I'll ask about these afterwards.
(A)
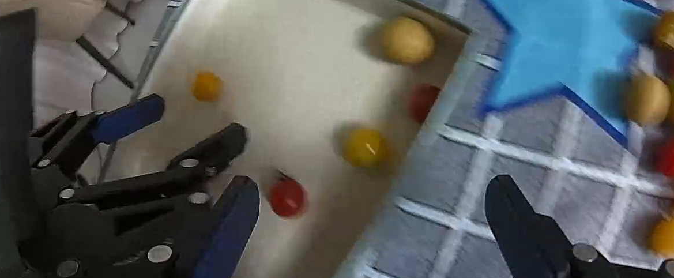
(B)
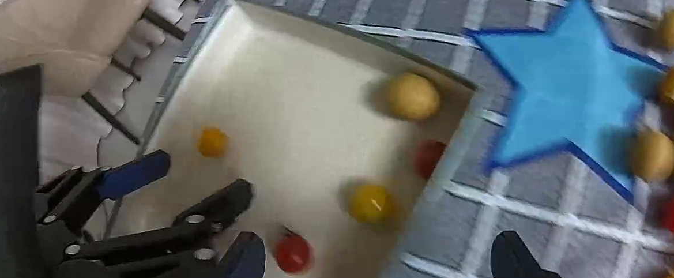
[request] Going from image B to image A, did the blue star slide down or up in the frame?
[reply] Up
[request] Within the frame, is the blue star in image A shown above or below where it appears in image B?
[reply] Above
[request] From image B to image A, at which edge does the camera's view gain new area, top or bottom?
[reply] Bottom
